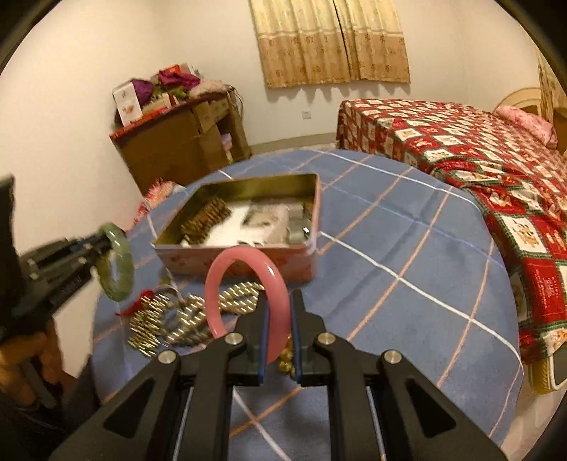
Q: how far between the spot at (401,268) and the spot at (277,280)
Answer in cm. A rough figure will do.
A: 16
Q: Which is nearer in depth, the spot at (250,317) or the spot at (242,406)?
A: spot at (250,317)
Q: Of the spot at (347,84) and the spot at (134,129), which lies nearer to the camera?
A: spot at (134,129)
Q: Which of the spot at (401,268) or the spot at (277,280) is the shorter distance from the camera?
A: spot at (277,280)
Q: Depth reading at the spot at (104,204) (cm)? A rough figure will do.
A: 95
